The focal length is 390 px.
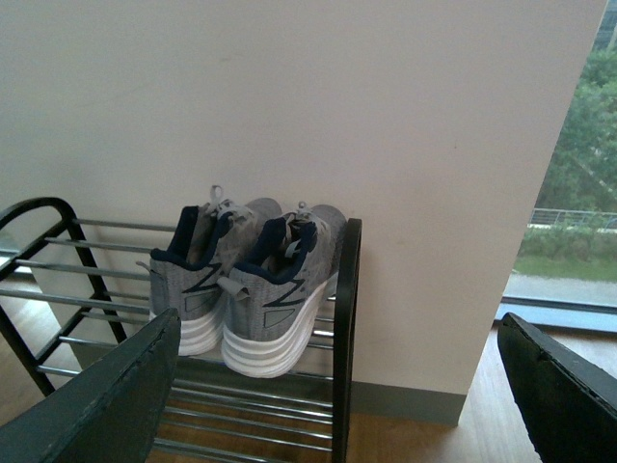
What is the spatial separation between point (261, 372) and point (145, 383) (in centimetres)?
31.9

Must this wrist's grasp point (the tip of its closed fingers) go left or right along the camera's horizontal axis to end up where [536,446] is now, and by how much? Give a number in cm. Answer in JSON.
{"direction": "right", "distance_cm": 4.3}

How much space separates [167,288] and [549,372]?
1.135 ft

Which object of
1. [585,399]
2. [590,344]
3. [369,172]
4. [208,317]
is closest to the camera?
[585,399]

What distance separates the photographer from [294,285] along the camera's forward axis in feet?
1.181

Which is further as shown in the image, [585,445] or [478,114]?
[478,114]

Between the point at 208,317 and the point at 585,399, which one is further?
the point at 208,317

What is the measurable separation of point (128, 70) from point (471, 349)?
0.697m

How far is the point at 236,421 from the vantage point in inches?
30.94

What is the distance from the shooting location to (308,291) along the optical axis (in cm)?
38.0

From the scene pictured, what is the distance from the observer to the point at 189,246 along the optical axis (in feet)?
1.317

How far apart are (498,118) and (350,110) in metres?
0.182

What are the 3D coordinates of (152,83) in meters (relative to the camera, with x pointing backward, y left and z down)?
(-0.520, 0.213, -0.208)

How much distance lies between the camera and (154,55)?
1.644ft

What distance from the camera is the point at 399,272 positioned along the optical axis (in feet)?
1.948

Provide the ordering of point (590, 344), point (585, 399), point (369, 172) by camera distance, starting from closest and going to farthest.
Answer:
point (585, 399)
point (369, 172)
point (590, 344)

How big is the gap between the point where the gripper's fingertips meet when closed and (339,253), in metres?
0.351

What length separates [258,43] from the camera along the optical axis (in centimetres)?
47.2

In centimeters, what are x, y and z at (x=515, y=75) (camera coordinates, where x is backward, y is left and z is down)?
(-44.3, -24.0, -18.7)

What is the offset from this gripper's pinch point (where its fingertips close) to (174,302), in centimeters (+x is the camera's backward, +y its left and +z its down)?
(-27.4, 14.0, 4.2)

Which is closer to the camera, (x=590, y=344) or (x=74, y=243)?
(x=74, y=243)

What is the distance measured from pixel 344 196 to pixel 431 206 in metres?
0.122

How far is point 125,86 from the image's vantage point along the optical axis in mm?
529

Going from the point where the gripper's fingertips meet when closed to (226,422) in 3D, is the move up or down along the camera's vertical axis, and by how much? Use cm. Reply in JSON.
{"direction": "down", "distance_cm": 37.1}

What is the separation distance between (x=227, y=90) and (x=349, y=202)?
0.225 metres

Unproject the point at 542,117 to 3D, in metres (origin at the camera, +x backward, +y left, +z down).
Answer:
(-0.460, -0.282, -0.144)

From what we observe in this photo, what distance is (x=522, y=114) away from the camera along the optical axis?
1.515 feet
